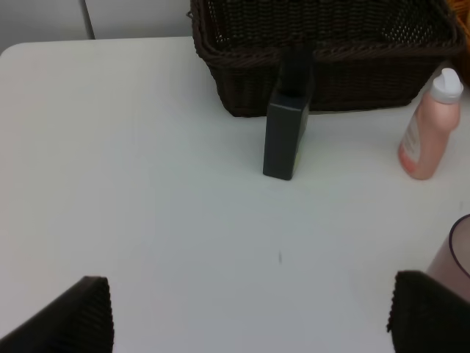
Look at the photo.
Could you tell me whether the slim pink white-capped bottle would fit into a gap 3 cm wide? no
